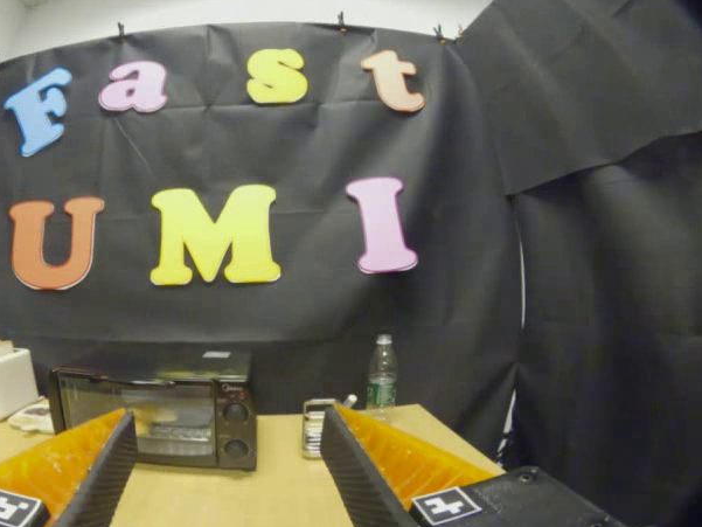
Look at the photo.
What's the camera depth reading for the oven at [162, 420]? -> 48.5 cm
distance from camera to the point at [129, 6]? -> 100.8 cm
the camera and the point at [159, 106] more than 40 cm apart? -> yep
